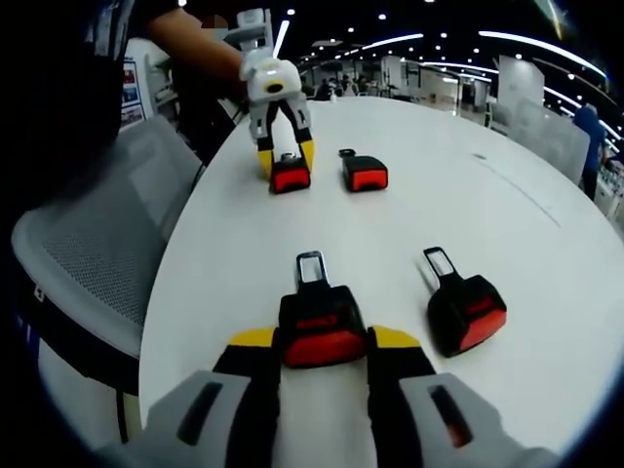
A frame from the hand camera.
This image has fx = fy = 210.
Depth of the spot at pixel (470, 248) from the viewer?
Relative to the camera, the spot at pixel (470, 248) sits at a depth of 6.5 in.
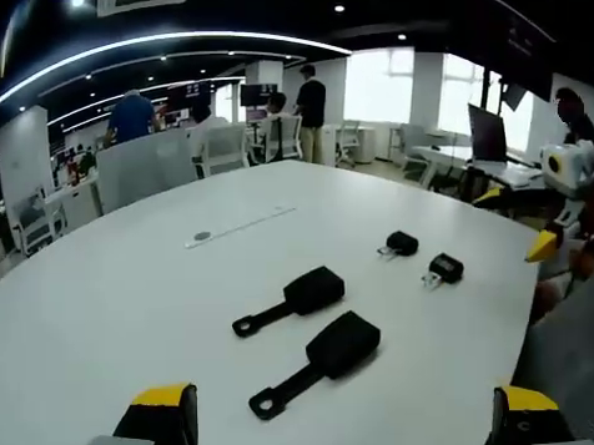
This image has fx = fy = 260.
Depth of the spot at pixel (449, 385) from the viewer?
Relative to the camera, the spot at pixel (449, 385) sits at a depth of 8.1 in.
